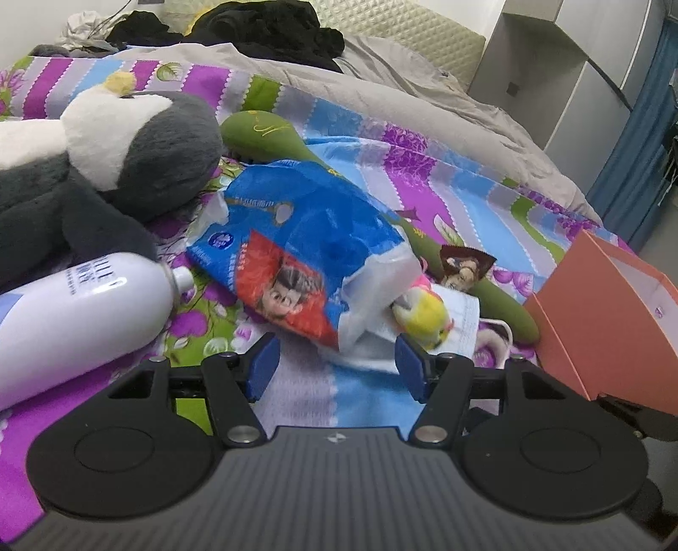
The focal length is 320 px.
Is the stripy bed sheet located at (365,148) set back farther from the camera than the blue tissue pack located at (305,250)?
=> yes
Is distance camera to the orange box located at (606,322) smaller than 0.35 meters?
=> yes
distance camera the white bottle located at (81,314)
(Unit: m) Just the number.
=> 0.119
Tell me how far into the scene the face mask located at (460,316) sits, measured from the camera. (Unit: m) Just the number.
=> 0.200
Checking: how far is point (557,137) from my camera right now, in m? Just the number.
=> 1.467
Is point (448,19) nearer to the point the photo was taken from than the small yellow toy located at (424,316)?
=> no
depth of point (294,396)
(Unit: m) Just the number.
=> 0.168
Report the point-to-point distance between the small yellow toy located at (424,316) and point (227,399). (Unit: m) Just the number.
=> 0.132
